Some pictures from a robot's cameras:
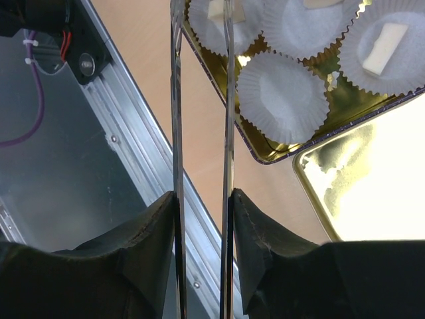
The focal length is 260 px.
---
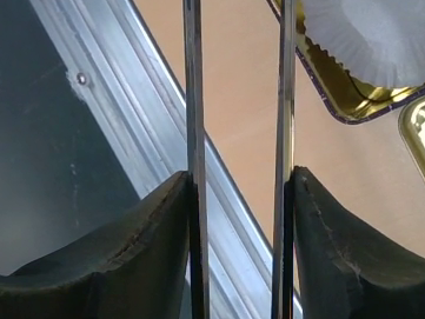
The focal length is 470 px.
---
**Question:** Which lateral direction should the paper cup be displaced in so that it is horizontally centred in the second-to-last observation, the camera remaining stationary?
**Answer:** Left.

